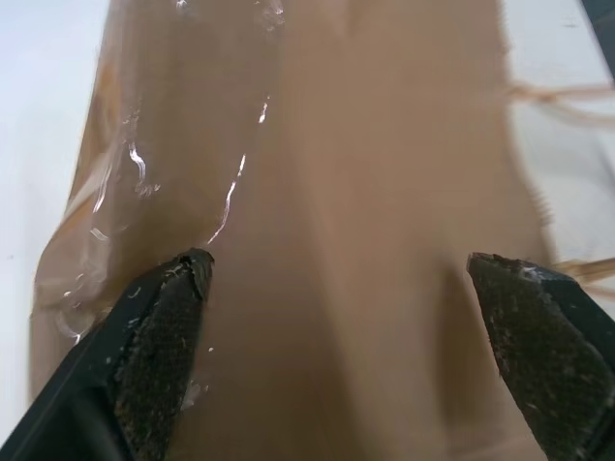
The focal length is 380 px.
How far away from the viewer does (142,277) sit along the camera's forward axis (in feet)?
0.255

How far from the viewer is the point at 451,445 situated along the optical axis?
0.094m

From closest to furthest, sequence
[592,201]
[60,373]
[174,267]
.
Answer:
[60,373]
[174,267]
[592,201]

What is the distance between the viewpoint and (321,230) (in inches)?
4.32

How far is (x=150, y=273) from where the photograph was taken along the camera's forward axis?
0.079m

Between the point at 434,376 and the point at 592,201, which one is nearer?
the point at 434,376

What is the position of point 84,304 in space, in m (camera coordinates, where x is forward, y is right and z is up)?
(0.080, -0.047, -0.016)

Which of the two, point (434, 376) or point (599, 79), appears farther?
point (599, 79)

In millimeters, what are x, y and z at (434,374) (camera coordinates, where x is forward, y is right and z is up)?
(99, 33, -38)

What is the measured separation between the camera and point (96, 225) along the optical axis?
0.086 metres

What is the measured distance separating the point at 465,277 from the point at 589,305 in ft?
0.133

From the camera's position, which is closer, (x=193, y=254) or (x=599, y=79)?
(x=193, y=254)

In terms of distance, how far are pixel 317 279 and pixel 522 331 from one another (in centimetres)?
5.0

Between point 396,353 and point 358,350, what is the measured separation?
10mm

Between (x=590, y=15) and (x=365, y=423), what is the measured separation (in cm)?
24.4

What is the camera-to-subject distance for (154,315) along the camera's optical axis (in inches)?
2.75

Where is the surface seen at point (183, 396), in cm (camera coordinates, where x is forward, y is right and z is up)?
(8.1, -2.7, -3.6)

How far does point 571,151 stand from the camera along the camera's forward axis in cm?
18.4

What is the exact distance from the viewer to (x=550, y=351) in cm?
7.0

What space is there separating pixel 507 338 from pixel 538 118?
14.5cm

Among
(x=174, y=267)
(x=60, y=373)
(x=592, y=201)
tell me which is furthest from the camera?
(x=592, y=201)

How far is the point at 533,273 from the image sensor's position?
0.259 ft

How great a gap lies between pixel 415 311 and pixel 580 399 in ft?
0.147
